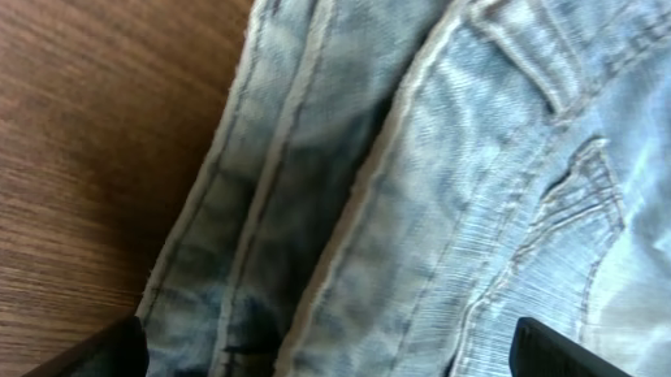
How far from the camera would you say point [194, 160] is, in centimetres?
Somewhere near 10.2 cm.
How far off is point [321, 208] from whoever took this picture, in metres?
Maybe 0.116 m.
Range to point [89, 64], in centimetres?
I'd estimate 8.3 cm.
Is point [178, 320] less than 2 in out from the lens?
no
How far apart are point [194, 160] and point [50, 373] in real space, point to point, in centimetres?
Best guess: 5.2 cm.
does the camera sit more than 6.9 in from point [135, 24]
no
